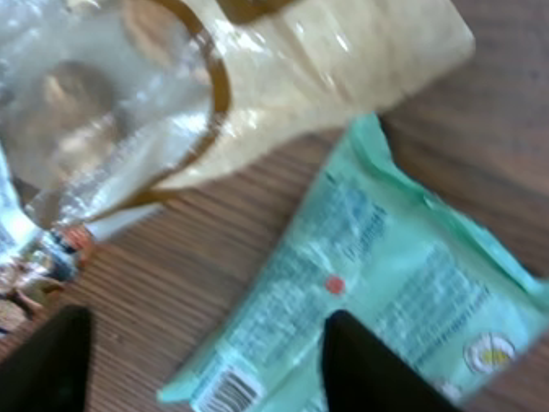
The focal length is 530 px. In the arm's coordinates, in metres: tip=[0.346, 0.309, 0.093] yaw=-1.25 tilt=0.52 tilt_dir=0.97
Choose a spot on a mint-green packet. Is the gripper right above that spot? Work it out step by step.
Mint-green packet: pixel (383, 256)
Where the gripper would land: (292, 245)
Error right in the image: about 0.028 m
Error up in the image: about 0.000 m
Image right, in the arm's axes = (cos(yaw), sin(yaw)) = (cos(-1.25), sin(-1.25)) = (0.315, -0.949)
Image up, in the arm's axes = (-sin(yaw), cos(yaw)) = (0.949, 0.315)
Move = error right * image right + error up * image up = 0.028 * (0.315, -0.949) + 0.000 * (0.949, 0.315) = (0.009, -0.027) m
New position = tip + move = (0.346, 0.309) + (0.009, -0.027) = (0.355, 0.282) m
Distance to move = sqrt(0.009^2 + (-0.027)^2) = 0.028 m
Lined up (within 0.02 m)? 0.028 >= 0.02, so no
